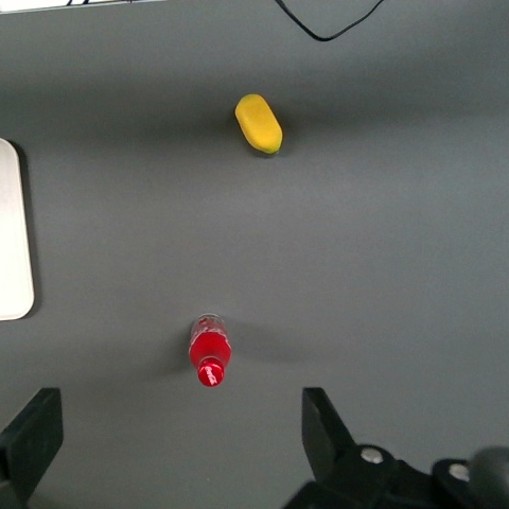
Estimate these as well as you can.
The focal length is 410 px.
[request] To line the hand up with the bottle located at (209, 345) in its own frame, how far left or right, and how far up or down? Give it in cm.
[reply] In the gripper's own frame, pointing the fingers straight at the bottle located at (209, 345) calls for a shift of 1.5 cm right and 9.2 cm down.
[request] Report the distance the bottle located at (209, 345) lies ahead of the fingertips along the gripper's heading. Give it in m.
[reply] Depth-wise, along the approach, the bottle located at (209, 345) lies in front of the fingers by 0.310 m.
